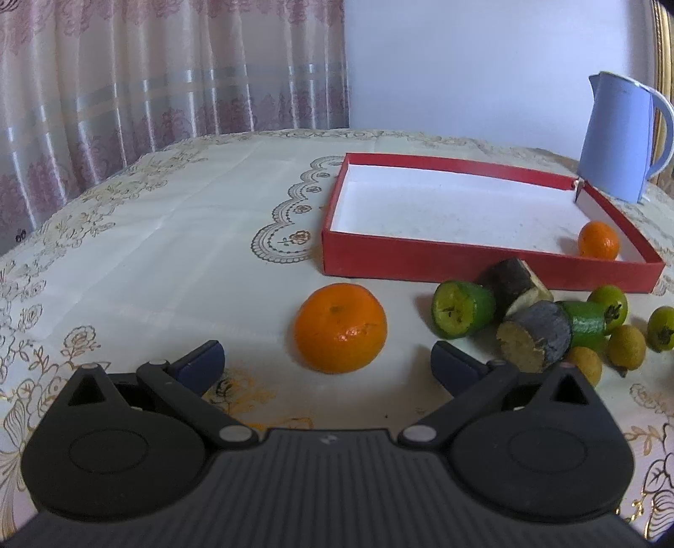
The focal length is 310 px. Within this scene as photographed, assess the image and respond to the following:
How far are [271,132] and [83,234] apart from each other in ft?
1.50

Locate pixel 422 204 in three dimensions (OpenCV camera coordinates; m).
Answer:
(0.092, -0.062, 0.297)

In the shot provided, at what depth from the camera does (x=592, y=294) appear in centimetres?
15.3

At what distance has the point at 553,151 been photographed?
0.88 meters

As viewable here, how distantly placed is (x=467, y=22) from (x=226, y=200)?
3.636 feet

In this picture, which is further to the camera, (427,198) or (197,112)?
(197,112)

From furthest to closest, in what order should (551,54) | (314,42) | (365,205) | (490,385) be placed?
(314,42) → (551,54) → (365,205) → (490,385)

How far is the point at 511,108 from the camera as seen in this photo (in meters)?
0.89

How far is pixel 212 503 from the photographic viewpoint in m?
0.04

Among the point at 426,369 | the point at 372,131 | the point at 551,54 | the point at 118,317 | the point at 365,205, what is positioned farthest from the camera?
the point at 551,54

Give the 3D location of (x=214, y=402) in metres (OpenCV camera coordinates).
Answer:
(-0.054, 0.063, 0.130)

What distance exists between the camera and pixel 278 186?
0.35 m

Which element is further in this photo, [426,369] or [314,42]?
[314,42]

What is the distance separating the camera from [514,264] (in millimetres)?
168

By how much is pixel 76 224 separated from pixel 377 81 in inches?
46.88

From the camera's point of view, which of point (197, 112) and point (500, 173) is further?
point (197, 112)

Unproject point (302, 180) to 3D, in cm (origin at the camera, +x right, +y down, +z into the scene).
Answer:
(-3.2, -10.4, 36.6)

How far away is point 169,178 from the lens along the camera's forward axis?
0.41m

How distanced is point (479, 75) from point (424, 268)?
1.09 metres

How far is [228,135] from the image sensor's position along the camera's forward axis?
2.011 feet

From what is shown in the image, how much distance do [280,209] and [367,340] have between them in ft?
0.66

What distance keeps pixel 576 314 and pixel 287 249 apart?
0.20 m

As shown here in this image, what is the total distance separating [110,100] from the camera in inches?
20.73
